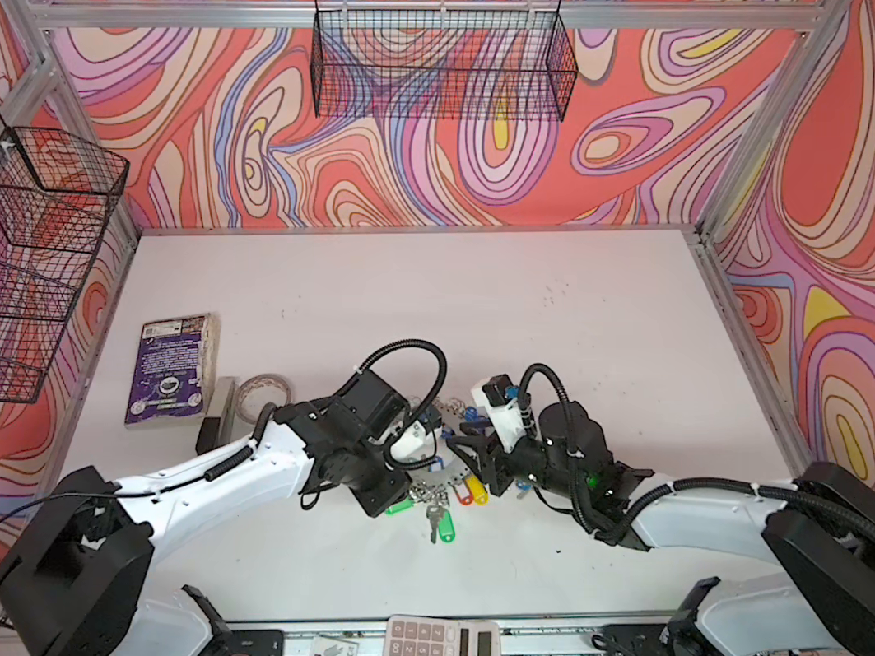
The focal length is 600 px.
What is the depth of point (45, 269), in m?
0.938
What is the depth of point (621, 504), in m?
0.647
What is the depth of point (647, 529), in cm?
62.2
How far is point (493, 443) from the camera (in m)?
0.768
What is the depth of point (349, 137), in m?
1.118
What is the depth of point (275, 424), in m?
0.592
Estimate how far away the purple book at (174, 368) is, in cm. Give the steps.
Physical size ≈ 14.0 cm
Edges: (134, 366), (215, 371)
Apparent size = √((215 - 134)² + (371 - 366)²) = 81 px
Distance from the camera = focal length · physical size / apparent size = 600 · 14.0 / 81 = 103.7 cm
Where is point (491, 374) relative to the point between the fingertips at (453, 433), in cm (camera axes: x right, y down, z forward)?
4.2, -9.4, -7.7
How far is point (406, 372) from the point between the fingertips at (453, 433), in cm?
18.2
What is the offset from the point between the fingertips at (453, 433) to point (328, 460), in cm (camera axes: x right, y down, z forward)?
-14.9, -3.4, -25.5
